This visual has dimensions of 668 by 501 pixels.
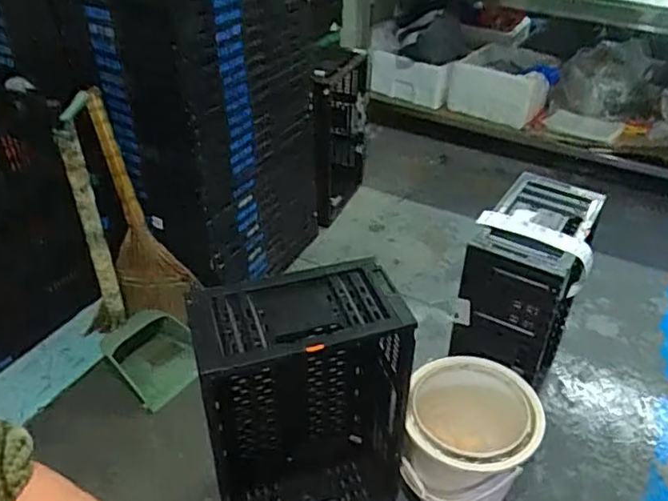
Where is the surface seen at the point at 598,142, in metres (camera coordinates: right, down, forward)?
(1.123, -0.460, 2.511)

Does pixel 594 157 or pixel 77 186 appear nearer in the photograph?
pixel 77 186

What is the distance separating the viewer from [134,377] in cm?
172.6

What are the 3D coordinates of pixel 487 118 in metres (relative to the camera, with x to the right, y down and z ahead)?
(0.699, -0.598, 2.723)

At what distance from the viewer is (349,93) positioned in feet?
7.64

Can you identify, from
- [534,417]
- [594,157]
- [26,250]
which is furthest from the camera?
[594,157]

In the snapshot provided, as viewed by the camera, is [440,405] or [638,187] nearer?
[440,405]

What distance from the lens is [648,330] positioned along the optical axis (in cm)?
195.0

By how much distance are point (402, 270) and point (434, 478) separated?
99.3 cm

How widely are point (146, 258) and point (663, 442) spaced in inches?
61.96

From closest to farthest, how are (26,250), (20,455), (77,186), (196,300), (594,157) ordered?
(20,455), (196,300), (77,186), (26,250), (594,157)

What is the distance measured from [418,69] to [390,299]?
72.01 inches

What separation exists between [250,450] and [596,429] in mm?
955

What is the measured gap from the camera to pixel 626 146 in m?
2.55

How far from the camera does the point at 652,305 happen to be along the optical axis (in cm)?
203.0

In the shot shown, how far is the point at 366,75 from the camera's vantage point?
2332mm

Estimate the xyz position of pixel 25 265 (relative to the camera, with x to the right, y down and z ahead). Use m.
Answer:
(-0.843, 0.041, 1.720)

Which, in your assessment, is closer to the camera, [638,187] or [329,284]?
[329,284]

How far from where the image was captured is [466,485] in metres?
1.30

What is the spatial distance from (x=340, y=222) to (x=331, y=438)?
0.98 m

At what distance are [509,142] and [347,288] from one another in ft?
5.78

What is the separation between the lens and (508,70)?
276.2cm

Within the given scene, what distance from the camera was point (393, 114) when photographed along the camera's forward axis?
8.487ft
